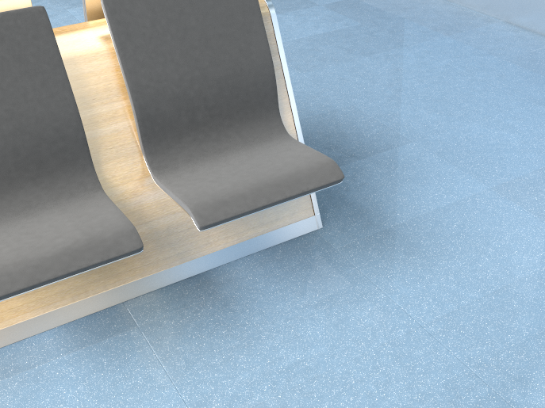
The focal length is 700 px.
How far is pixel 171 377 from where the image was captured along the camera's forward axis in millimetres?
2023

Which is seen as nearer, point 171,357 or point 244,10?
point 171,357

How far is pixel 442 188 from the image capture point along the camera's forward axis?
2.80 meters

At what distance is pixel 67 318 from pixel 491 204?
1595 mm

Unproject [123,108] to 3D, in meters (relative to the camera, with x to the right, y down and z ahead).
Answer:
(-0.46, -0.30, 2.25)

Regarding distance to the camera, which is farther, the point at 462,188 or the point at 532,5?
the point at 532,5

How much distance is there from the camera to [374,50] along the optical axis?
4146 millimetres

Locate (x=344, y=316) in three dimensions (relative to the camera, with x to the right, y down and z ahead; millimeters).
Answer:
(227, 355, 2192)

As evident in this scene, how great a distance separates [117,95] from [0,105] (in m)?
0.35

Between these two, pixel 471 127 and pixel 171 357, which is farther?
pixel 471 127

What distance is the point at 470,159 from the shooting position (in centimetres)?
299

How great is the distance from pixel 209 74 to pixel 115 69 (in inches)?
11.4

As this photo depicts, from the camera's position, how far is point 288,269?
7.93 ft

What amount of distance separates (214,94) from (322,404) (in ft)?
3.42

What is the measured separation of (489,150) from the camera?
304 cm

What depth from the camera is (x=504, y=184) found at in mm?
2795

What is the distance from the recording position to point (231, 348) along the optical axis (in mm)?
2106

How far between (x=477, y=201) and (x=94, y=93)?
57.7 inches

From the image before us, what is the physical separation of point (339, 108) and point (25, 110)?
69.6 inches

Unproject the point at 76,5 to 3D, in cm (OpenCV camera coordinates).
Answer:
(-138, -141, 519)

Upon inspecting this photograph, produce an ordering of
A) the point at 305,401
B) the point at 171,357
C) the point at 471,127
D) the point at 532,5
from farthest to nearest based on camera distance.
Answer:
the point at 532,5 > the point at 471,127 > the point at 171,357 > the point at 305,401

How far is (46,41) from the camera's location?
6.81 ft

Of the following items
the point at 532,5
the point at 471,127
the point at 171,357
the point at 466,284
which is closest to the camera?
the point at 171,357
